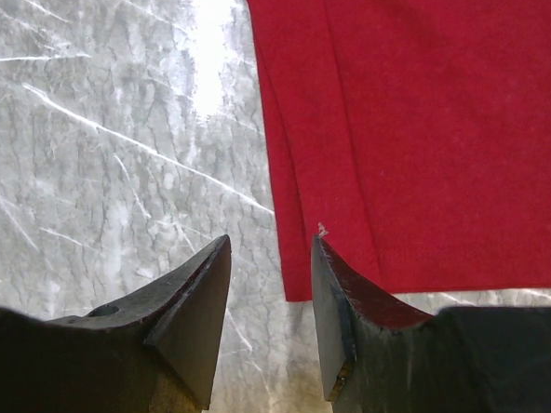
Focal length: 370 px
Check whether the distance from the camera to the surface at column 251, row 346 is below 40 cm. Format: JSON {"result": true}
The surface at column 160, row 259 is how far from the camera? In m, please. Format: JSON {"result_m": 0.236}
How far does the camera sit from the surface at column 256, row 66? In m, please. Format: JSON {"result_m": 0.223}
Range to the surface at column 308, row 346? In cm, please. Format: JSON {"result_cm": 23.0}
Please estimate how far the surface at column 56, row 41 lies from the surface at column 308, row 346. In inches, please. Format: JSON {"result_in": 9.9}
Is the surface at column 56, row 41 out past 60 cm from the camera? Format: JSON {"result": false}
